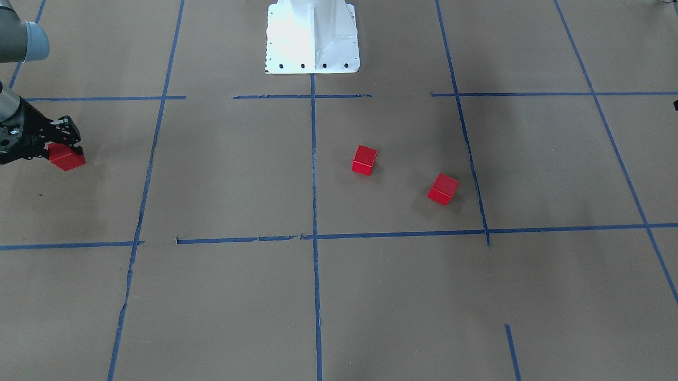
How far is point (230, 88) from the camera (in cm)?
100.3
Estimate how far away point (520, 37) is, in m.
1.127
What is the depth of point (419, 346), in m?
0.751
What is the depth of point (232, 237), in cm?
82.6
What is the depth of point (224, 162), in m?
0.904
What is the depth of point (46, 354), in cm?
71.6
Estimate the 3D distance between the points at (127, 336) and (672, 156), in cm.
138.7
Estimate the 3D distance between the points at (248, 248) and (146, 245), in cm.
22.6
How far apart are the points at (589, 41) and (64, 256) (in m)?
1.533
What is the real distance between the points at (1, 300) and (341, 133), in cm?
82.1
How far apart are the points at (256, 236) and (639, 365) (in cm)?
85.2
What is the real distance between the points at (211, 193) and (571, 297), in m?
0.849
